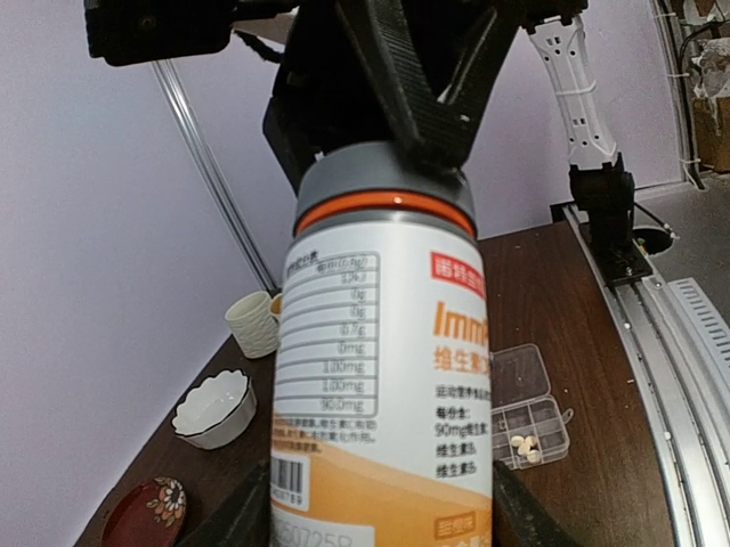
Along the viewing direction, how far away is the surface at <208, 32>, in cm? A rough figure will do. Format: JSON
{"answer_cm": 11}

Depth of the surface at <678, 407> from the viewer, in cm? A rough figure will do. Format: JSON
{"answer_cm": 26}

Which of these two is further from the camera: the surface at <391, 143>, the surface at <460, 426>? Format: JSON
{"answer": "surface at <391, 143>"}

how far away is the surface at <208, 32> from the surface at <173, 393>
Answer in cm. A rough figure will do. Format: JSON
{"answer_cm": 70}

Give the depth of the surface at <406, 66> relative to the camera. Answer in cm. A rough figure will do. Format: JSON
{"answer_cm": 8}

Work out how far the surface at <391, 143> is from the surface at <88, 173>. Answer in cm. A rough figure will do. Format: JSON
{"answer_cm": 74}

